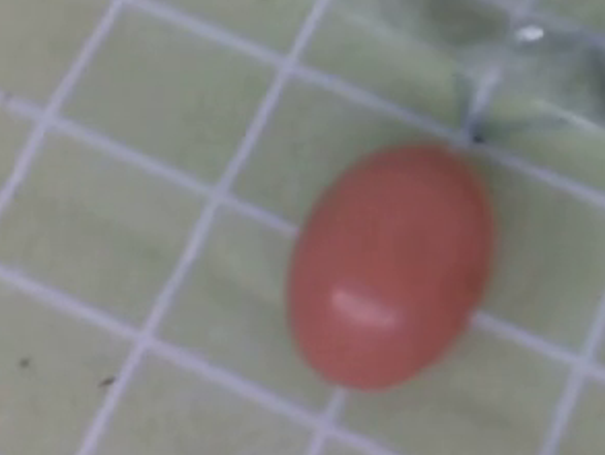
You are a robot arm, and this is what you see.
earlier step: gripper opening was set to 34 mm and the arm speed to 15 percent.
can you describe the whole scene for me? it's a slightly blurry close-up looking down at a greenish surface with white grid lines running at an angle. a glossy reddish-orange oval thing that looks like an egg rests right of center, and part of something transparent pokes in at the top right. there are a couple of small dark specks at the lower left.
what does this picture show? a smooth, reddish-orange egg-shaped object sits on a pale green surface marked with a white grid.
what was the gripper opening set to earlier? 34 mm
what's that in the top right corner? something clear and shiny, partly out of view
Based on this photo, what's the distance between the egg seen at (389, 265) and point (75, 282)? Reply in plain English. Straight line: 8.6cm.
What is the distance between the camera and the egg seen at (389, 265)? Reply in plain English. 26.1cm from the camera.
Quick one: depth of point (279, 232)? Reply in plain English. Close to 30.5cm.
